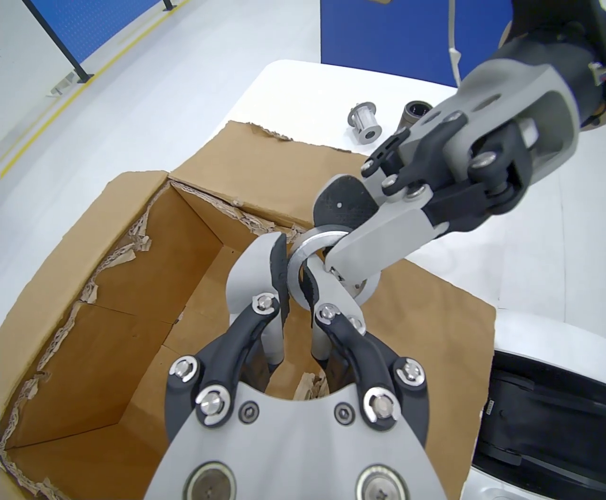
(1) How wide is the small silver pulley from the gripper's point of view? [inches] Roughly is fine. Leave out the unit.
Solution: 2
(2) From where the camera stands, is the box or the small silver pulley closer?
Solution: box
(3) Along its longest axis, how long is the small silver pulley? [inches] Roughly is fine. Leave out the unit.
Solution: 3
